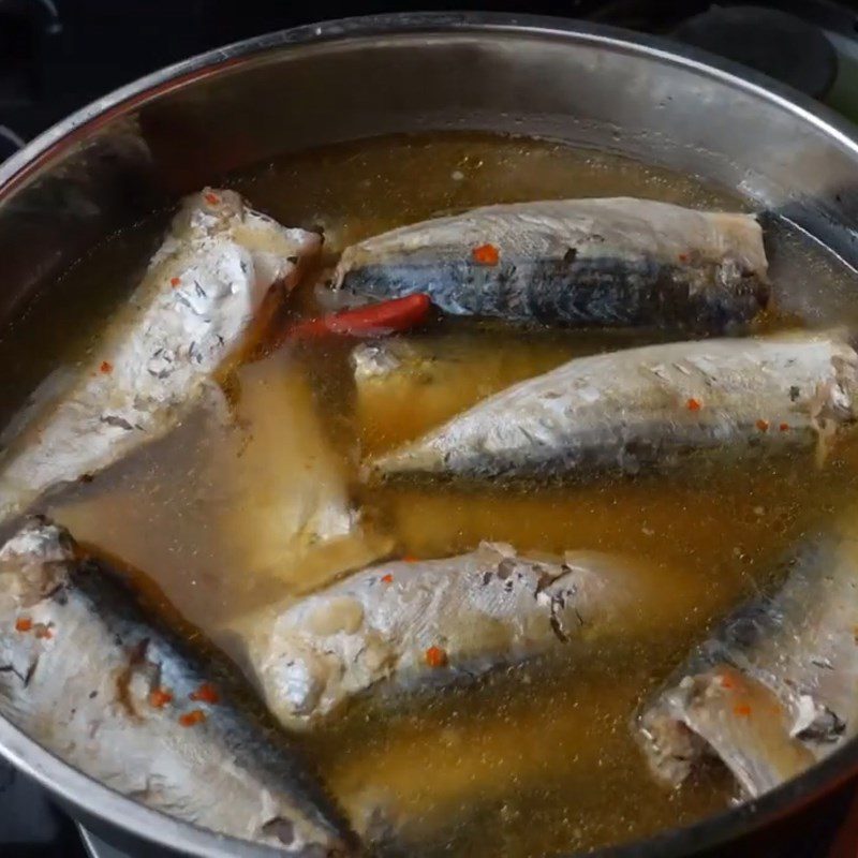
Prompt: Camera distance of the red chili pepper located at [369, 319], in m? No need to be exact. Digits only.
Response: 0.53

